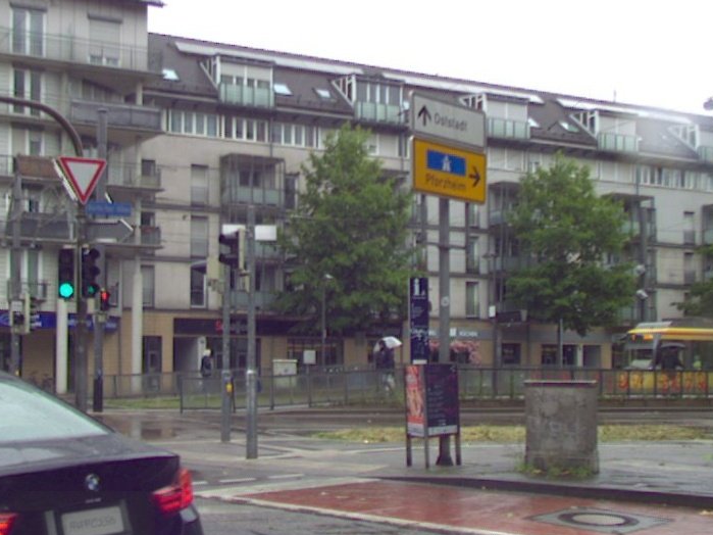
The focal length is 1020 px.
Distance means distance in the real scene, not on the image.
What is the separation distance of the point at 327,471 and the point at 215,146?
44118 mm

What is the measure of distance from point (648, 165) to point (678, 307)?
31.6 ft

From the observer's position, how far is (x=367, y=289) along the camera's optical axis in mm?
50480

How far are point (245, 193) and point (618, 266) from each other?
2858 centimetres

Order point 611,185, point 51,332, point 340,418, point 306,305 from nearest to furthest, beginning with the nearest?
point 340,418, point 51,332, point 306,305, point 611,185

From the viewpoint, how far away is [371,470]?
13.3m

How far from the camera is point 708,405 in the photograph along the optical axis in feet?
120

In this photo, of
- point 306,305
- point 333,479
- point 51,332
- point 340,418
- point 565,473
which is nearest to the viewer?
point 565,473

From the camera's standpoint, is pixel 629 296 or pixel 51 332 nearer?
pixel 51 332

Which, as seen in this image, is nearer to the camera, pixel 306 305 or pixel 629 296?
pixel 306 305

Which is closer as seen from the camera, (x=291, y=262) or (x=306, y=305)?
(x=306, y=305)

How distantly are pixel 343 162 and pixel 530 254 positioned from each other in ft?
44.2

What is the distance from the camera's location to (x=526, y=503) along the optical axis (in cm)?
1097

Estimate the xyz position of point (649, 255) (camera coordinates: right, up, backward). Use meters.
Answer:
(19.56, 0.64, -72.64)

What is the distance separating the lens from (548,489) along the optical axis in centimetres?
1105

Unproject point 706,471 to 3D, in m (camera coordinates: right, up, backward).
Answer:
(4.17, -2.41, -12.82)

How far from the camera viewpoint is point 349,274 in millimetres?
50441

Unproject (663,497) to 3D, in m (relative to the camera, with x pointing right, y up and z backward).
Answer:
(2.99, -2.21, -10.41)

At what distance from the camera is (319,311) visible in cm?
5113

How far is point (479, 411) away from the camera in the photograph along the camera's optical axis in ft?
104

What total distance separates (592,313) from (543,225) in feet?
18.7

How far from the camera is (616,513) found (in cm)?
1029

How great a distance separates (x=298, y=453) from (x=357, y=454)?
99 cm
